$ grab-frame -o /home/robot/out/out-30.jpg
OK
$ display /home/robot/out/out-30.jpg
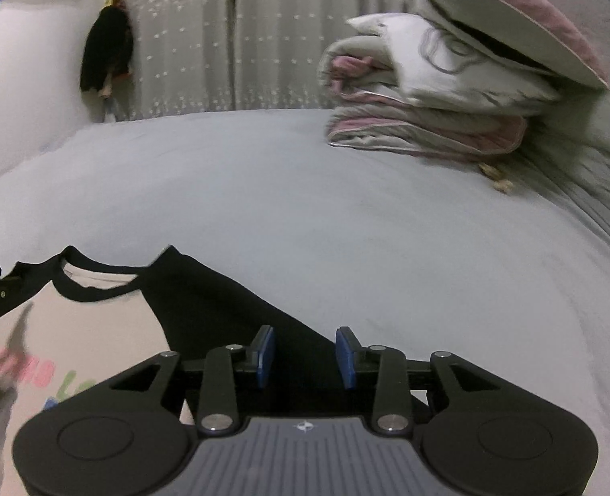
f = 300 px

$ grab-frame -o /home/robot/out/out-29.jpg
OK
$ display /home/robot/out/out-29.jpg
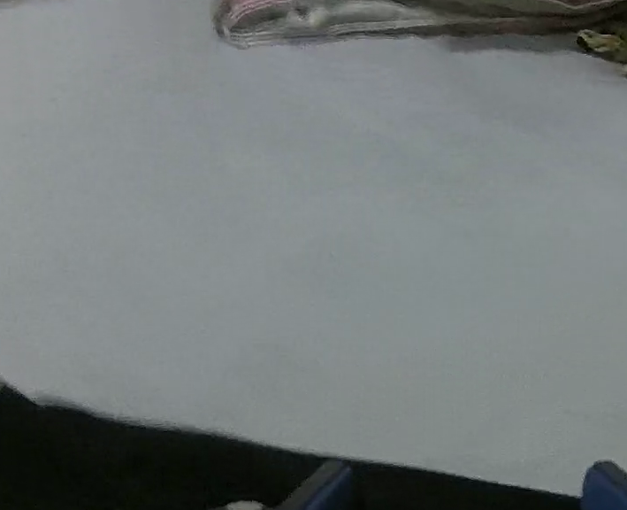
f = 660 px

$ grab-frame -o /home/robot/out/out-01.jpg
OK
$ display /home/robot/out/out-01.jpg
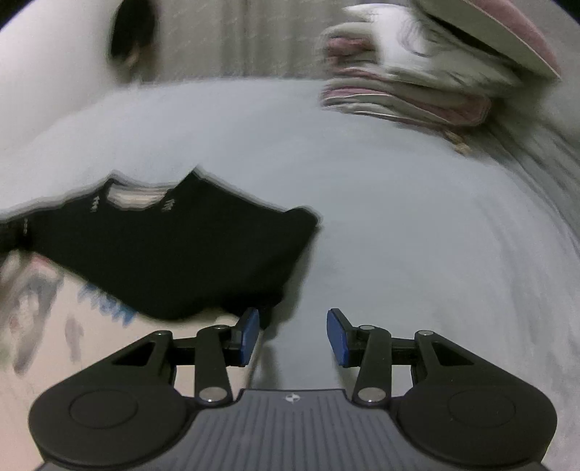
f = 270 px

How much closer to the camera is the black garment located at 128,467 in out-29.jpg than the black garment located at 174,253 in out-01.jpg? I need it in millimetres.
58 millimetres
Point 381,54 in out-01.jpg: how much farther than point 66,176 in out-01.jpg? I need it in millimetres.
about 122 millimetres
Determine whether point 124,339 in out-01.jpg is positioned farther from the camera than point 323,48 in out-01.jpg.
no
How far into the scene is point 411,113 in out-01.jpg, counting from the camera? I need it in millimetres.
about 592 millimetres
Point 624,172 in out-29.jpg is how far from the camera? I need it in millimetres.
about 330 millimetres
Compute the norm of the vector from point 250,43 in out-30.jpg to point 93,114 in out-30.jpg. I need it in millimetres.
about 1515 millimetres
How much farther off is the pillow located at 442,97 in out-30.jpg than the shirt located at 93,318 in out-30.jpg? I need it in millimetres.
about 261 millimetres
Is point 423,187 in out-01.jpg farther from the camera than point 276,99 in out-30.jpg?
no
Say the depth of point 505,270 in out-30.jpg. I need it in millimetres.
about 255 millimetres
